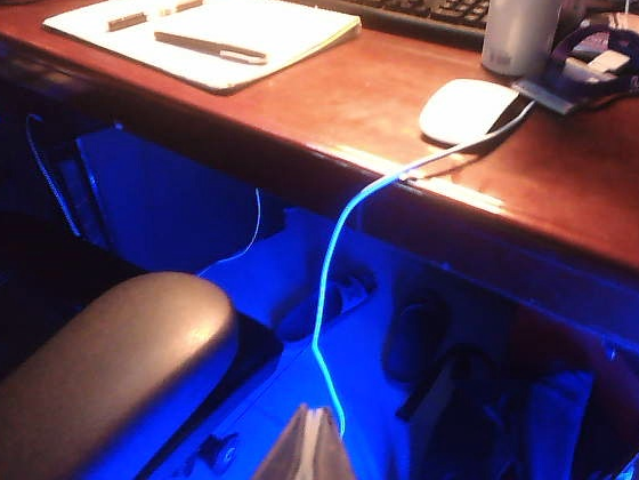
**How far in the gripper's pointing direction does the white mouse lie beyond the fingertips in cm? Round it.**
36 cm

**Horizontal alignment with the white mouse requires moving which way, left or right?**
right

